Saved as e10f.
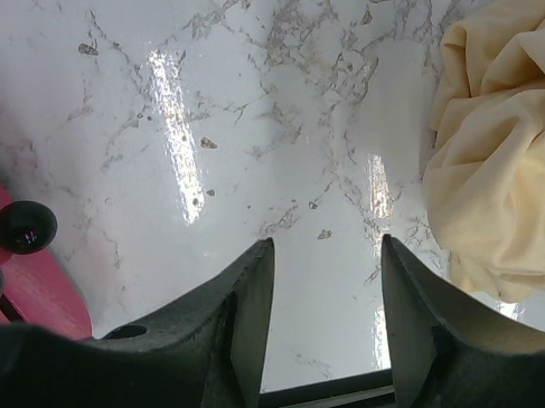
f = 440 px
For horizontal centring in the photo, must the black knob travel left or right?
right
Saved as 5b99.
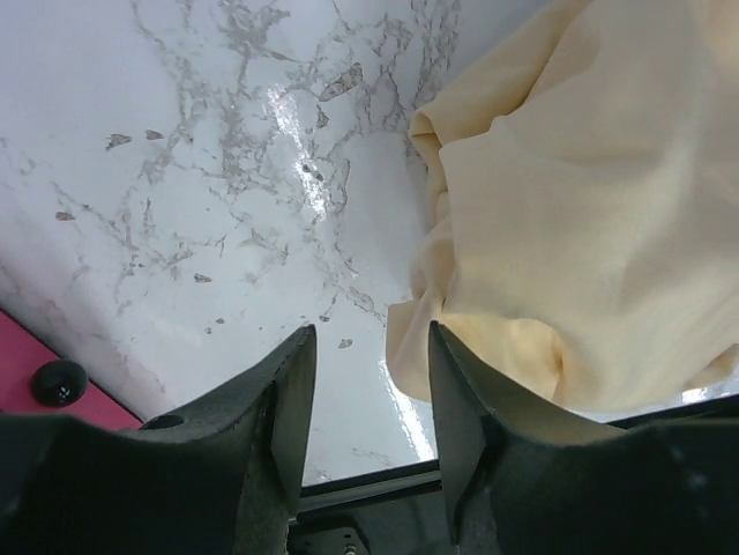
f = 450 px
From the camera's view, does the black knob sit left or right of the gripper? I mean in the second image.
left
